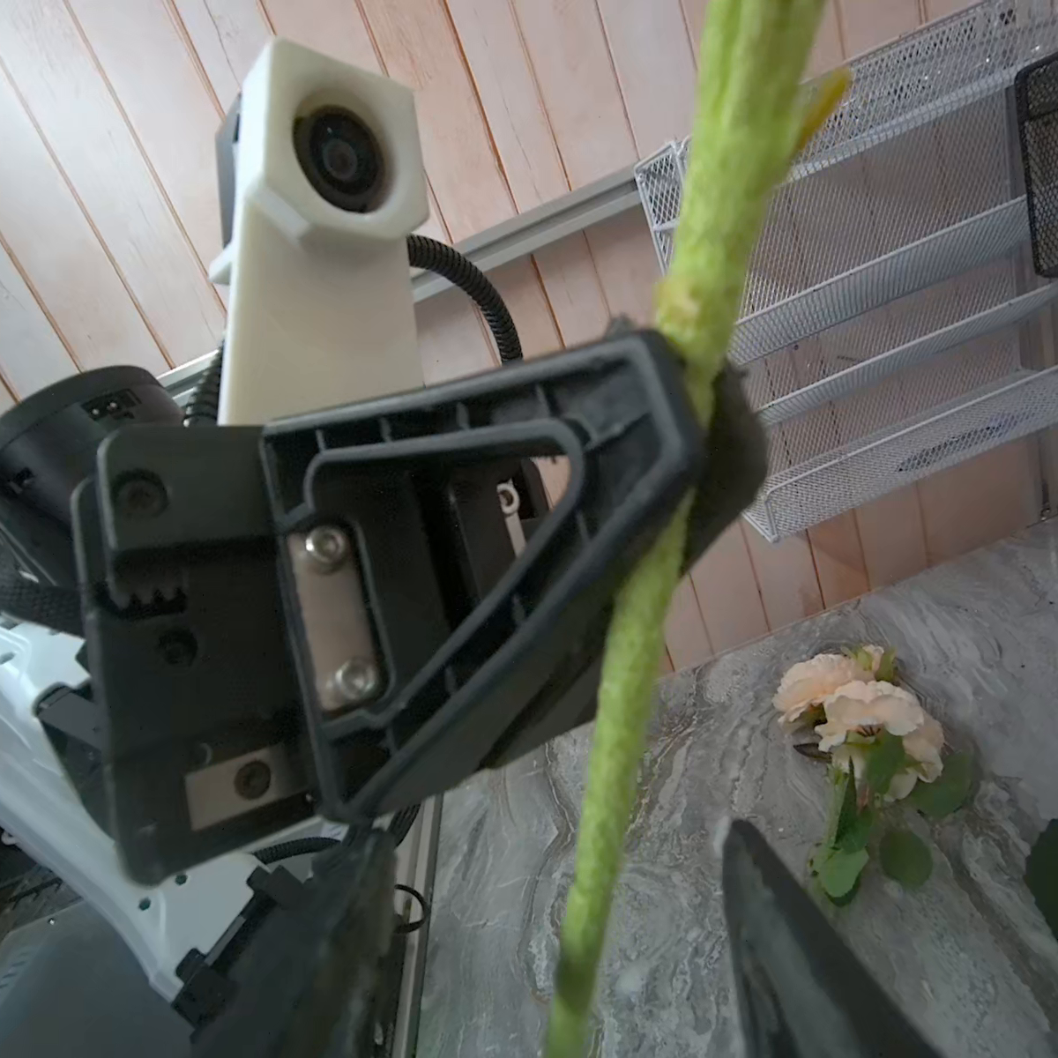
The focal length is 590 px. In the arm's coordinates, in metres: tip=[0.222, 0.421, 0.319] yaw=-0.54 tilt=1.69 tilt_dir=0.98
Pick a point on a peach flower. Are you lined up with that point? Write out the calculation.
Peach flower: at (858, 706)
Going straight down, the gripper lands at: (546, 856)
Gap right in the picture ≈ 0.143 m
Gap up in the picture ≈ 0.273 m
Picture right, in the arm's axes = (cos(yaw), sin(yaw)) = (cos(-0.54), sin(-0.54)) = (0.858, -0.514)
Picture up, in the arm's axes = (-sin(yaw), cos(yaw)) = (0.514, 0.858)
Move = gap right × picture right + gap up × picture up = 0.143 × (0.858, -0.514) + 0.273 × (0.514, 0.858) = (0.263, 0.161) m
Target = tip + move = (0.222, 0.421) + (0.263, 0.161) = (0.485, 0.582) m
Distance to move = √(0.263² + 0.161²) = 0.308 m
Lined up (within 0.02 m)? 0.308 ≥ 0.02, so no
